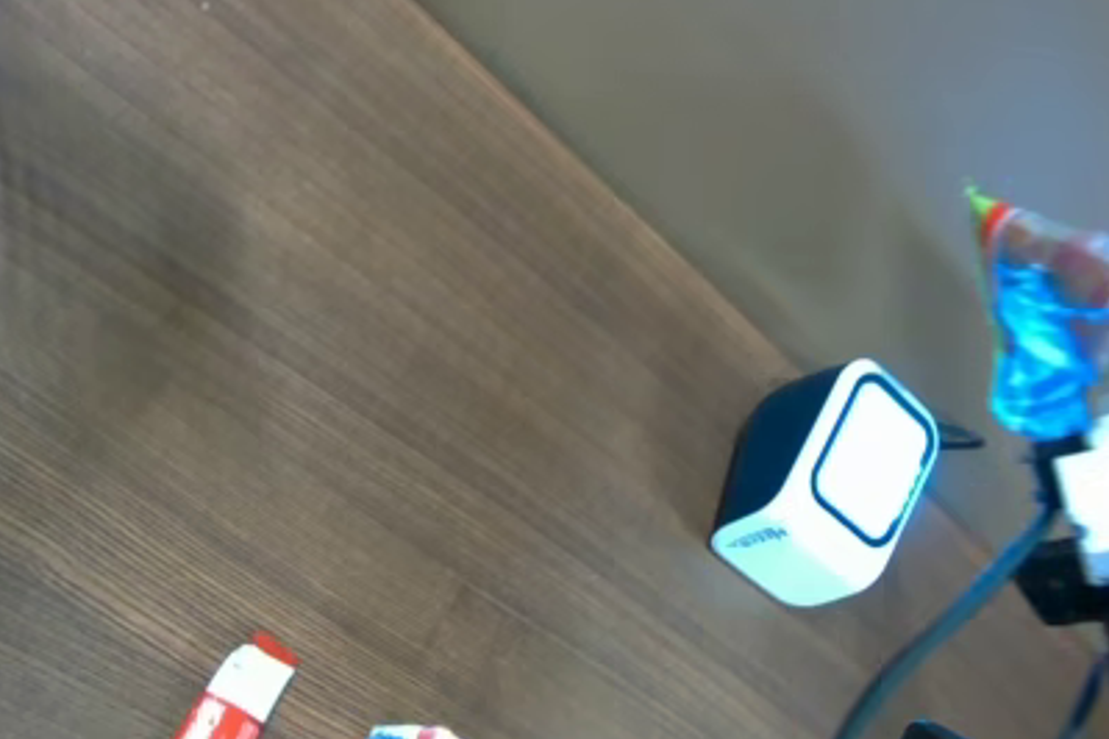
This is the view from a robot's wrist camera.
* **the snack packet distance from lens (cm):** 34.9
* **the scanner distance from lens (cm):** 49.1
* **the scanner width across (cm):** 10.2
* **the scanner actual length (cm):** 14.4
